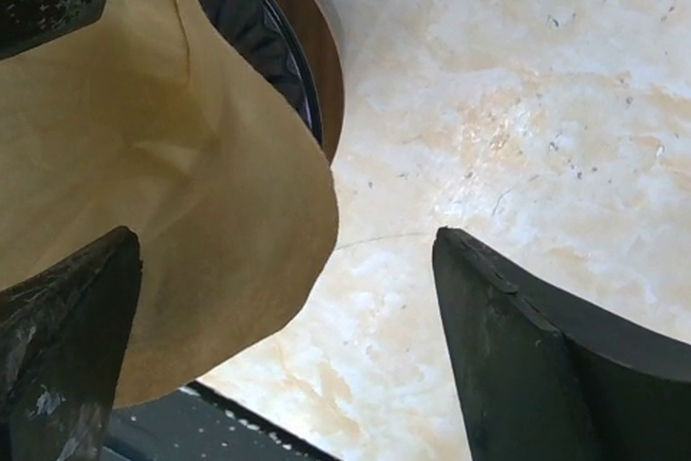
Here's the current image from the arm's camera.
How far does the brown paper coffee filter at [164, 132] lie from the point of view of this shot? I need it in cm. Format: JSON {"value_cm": 15}
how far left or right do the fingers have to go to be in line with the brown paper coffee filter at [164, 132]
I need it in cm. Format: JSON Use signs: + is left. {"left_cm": 3}
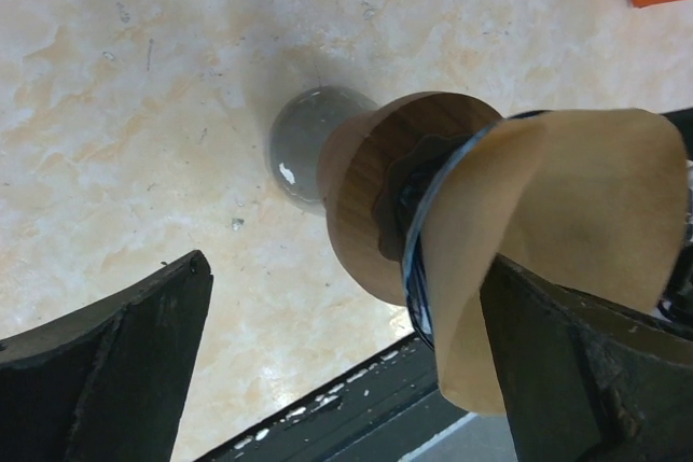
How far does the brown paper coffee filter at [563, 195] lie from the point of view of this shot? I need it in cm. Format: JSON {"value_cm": 17}
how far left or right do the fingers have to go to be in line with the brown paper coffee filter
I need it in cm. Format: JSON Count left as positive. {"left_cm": -8}
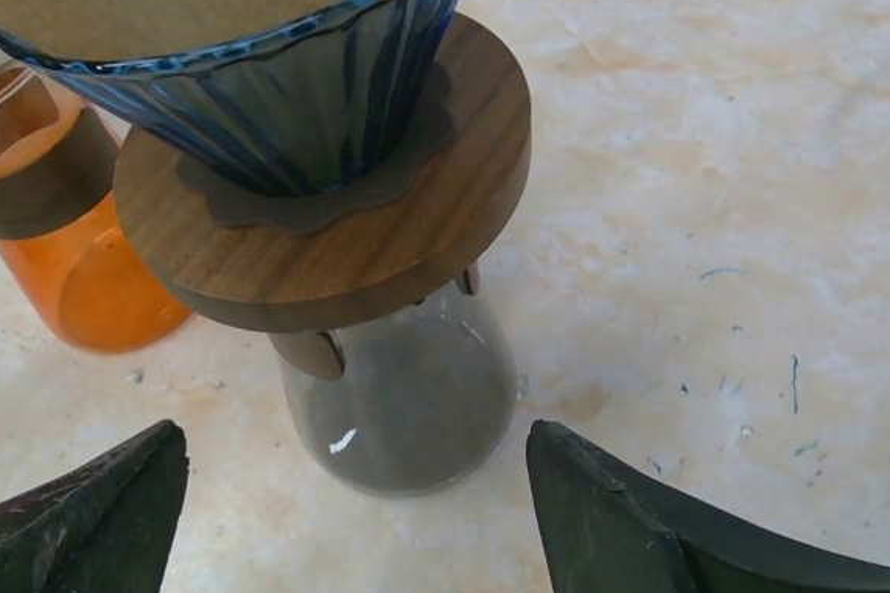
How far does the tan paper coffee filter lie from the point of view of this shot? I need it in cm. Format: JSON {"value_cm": 9}
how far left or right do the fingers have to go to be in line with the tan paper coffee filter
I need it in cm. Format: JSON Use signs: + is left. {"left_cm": 4}
